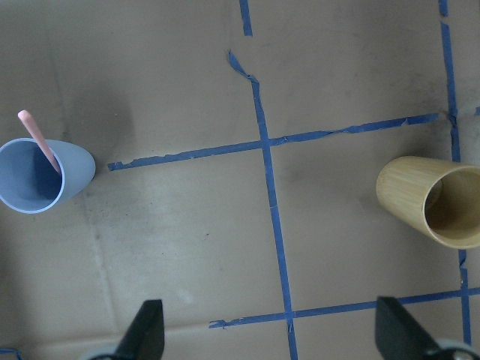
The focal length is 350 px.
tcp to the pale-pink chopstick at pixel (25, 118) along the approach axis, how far Around 153 millimetres to go.
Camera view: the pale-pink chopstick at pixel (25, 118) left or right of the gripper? Left, I think.
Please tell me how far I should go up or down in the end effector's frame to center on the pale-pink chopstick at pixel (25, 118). Shift 99 millimetres up.
